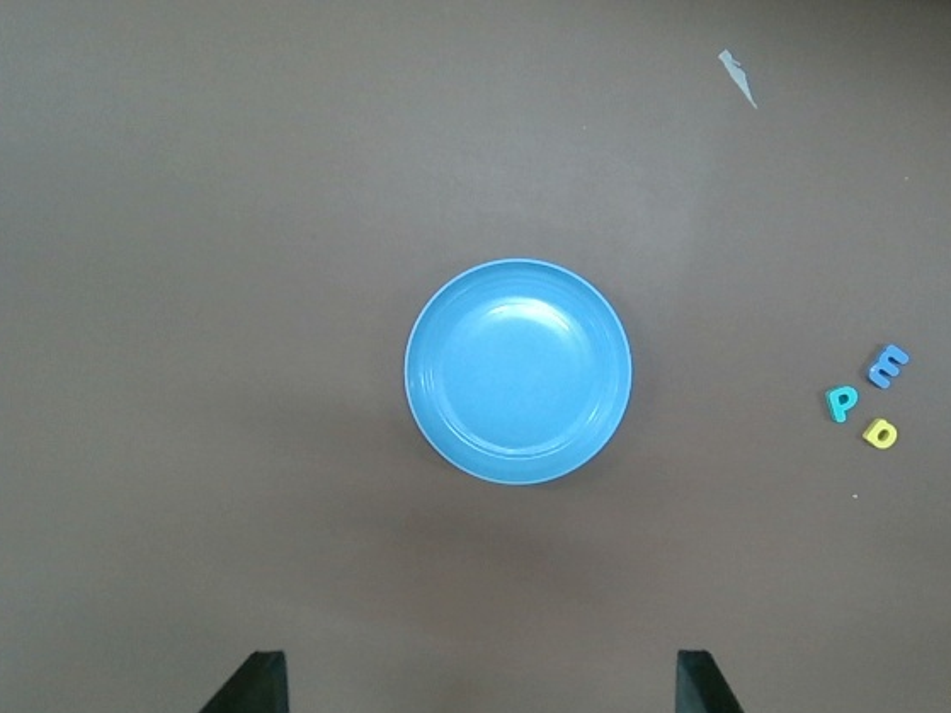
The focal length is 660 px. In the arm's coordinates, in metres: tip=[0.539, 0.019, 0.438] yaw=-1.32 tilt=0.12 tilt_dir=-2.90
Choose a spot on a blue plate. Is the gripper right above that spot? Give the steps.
Blue plate: pixel (518, 349)
Going straight down, the gripper lands at: (514, 382)
Error right in the image ≈ 0.004 m
Error up in the image ≈ 0.029 m
Image right, in the arm's axes = (cos(yaw), sin(yaw)) = (cos(-1.32), sin(-1.32)) = (0.248, -0.969)
Image up, in the arm's axes = (-sin(yaw), cos(yaw)) = (0.969, 0.248)
Move = error right · image right + error up · image up = 0.004 · (0.248, -0.969) + 0.029 · (0.969, 0.248) = (0.029, 0.003) m
New position = tip + move = (0.539, 0.019) + (0.029, 0.003) = (0.568, 0.022) m
Length of the move = √(0.029² + 0.003²) = 0.029 m
Lined up (within 0.02 m)? 0.029 ≥ 0.02, so no
